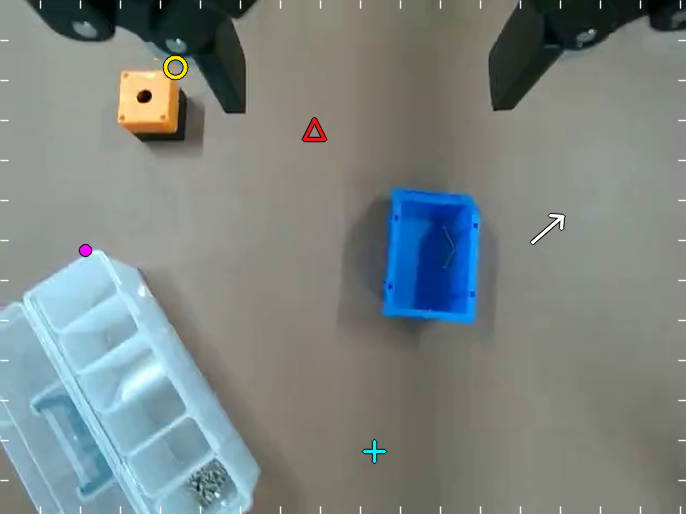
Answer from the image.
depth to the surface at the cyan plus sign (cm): 56
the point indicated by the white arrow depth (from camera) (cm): 61
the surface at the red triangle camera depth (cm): 63
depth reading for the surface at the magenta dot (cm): 60
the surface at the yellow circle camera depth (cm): 65
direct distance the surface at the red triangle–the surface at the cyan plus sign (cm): 47
